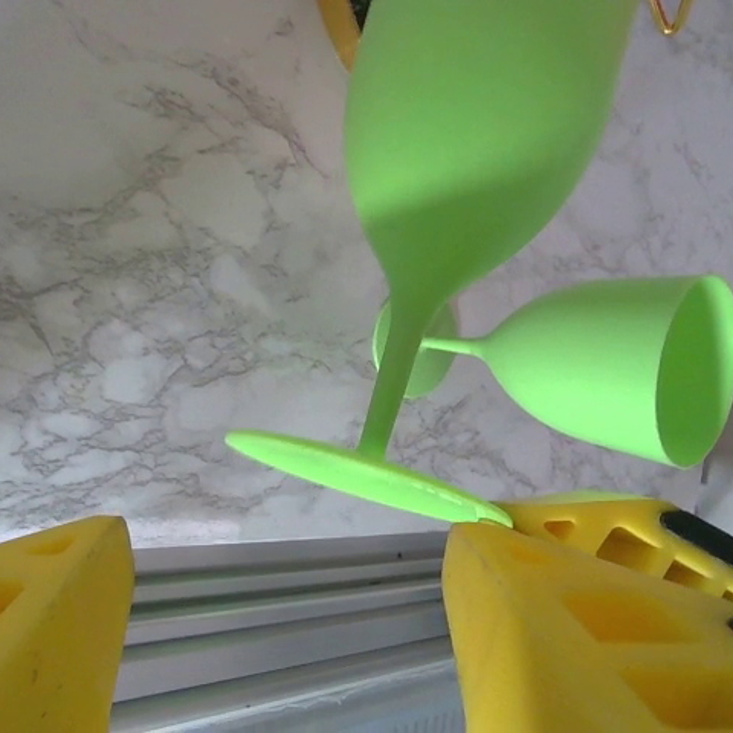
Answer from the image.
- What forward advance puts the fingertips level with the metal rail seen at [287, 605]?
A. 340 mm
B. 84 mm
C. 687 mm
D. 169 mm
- D
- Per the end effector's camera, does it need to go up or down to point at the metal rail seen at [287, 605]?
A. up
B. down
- B
